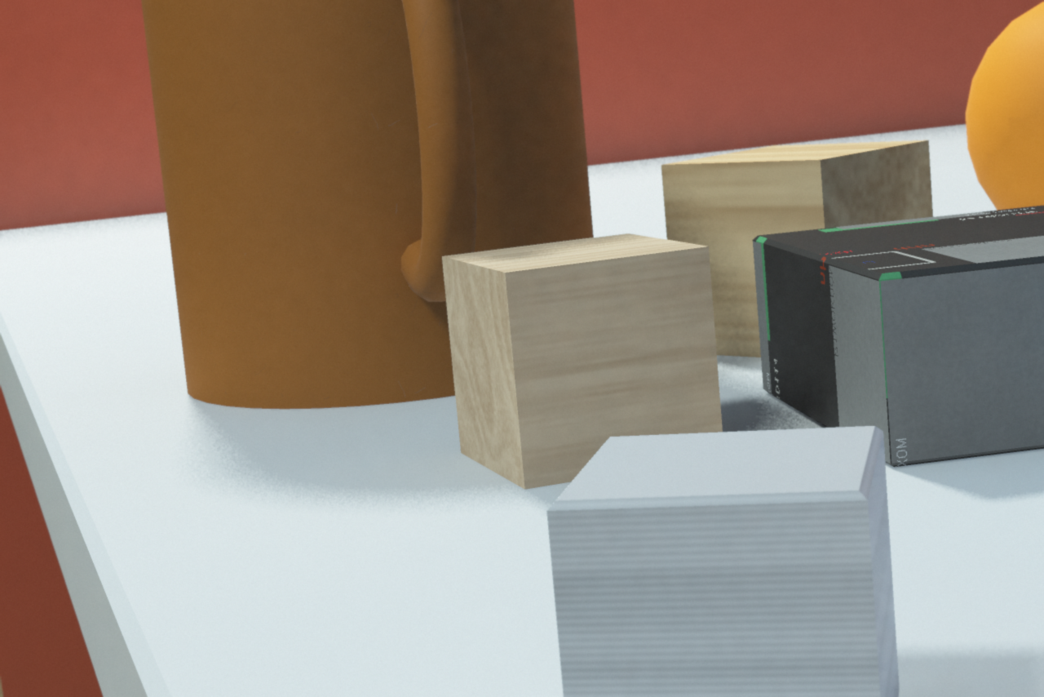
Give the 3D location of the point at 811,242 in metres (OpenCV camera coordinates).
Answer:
(0.050, -0.018, 0.337)

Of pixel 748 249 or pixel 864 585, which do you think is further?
pixel 748 249

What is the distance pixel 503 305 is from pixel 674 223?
118 mm

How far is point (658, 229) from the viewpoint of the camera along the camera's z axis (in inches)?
26.77

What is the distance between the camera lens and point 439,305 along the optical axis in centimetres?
38.5

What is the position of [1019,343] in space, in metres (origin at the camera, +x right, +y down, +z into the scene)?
(0.075, -0.001, 0.293)

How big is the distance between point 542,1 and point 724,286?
0.227 feet

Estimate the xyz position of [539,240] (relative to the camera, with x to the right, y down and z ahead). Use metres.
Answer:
(0.004, -0.022, 0.397)

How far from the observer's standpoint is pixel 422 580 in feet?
0.835

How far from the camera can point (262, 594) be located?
255 mm

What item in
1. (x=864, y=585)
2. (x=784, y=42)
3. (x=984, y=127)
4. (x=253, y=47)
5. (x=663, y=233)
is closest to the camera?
(x=864, y=585)

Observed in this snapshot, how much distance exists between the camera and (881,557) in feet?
0.585

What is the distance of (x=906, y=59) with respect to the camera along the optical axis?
110.4 centimetres

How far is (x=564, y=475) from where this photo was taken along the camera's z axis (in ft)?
0.994

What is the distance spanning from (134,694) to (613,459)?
0.286ft

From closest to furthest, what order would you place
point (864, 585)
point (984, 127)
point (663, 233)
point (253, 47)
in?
point (864, 585) → point (253, 47) → point (984, 127) → point (663, 233)

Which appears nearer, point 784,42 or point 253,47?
point 253,47

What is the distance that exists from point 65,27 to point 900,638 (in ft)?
2.691

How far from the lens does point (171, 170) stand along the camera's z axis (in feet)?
1.324

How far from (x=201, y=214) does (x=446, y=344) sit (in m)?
0.057

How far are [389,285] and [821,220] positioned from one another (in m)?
0.086

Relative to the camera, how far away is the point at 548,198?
39.8 centimetres
